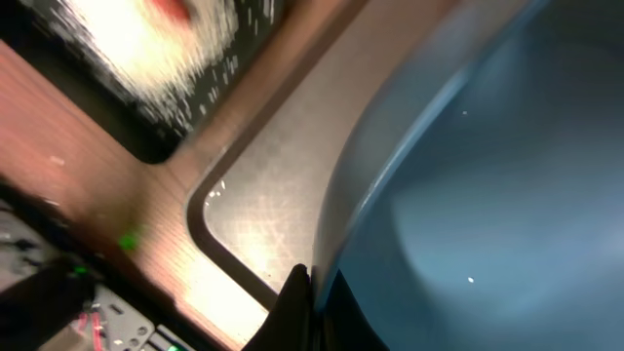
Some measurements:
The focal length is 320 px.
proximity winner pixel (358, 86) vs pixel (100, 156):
Pixel (358, 86)
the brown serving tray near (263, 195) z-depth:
29.9 cm
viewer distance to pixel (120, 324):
32.8 cm
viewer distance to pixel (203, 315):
34.6 cm
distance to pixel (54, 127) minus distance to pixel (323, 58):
5.4 cm
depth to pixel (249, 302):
33.1 cm
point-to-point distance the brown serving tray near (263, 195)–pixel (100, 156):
17.4 cm
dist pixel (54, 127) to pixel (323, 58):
28.1 cm
